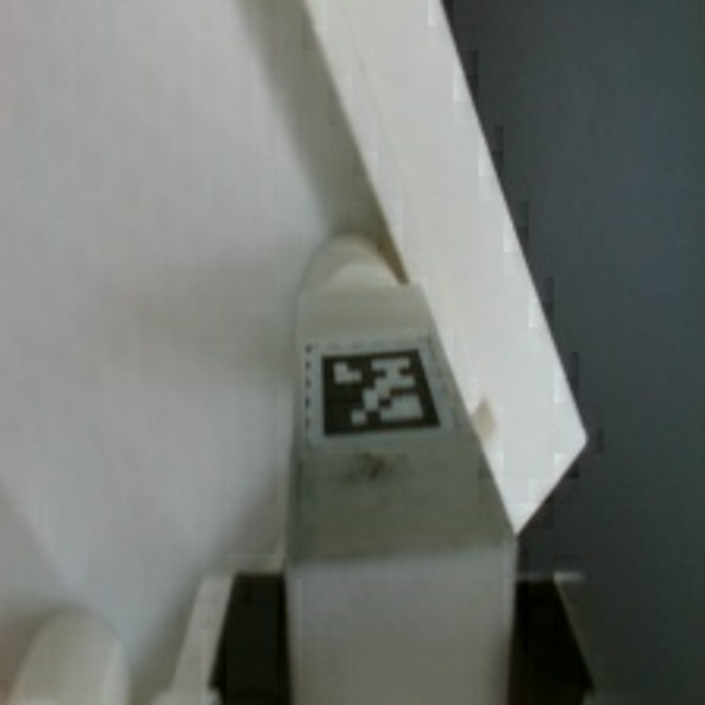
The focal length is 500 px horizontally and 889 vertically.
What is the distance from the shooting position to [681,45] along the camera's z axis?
15.7cm

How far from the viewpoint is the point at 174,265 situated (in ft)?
0.492

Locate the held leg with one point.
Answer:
(385,442)

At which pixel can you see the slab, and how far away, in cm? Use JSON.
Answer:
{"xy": [158, 284], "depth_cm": 15.0}

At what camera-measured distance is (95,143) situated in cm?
14.2

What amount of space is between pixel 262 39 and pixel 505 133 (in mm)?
75

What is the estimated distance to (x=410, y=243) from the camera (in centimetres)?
12.9

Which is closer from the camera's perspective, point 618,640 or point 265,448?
point 265,448

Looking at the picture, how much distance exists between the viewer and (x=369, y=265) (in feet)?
0.451

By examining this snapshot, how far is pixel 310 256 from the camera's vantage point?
15.3cm

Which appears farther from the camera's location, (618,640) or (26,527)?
(618,640)

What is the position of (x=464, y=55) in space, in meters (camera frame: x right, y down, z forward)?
(0.032, -0.050, 0.150)

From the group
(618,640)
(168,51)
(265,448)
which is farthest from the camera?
(618,640)

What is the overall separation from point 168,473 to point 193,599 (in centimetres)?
2.7

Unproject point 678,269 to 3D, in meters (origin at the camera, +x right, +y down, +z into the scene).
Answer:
(0.108, -0.015, 0.169)

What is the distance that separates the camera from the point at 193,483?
161mm

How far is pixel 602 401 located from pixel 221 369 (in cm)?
12.9

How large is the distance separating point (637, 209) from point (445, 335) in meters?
0.078

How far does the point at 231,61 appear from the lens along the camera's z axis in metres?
0.142
